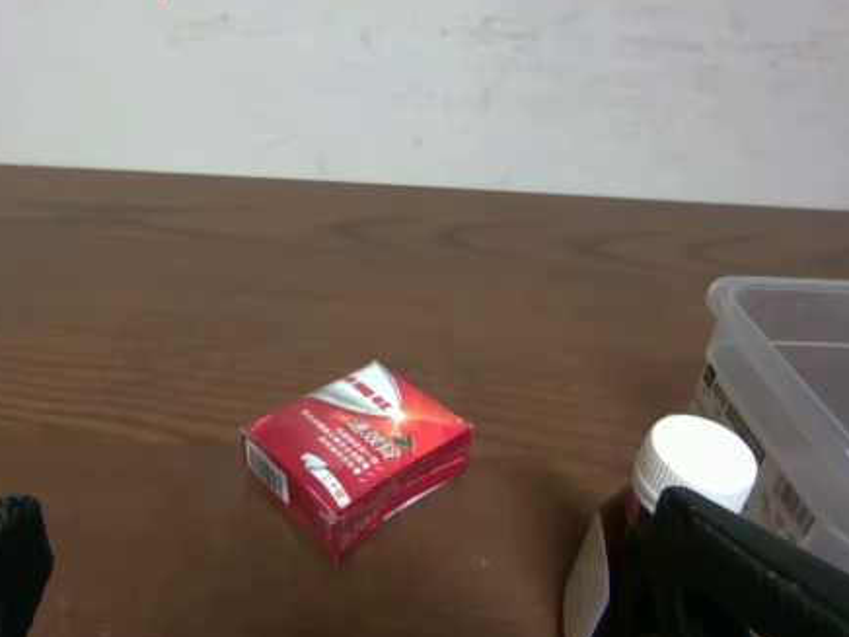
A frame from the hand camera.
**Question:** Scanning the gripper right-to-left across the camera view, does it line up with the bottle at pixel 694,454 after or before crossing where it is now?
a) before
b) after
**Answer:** a)

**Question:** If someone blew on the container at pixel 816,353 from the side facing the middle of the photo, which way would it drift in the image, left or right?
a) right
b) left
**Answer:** a)

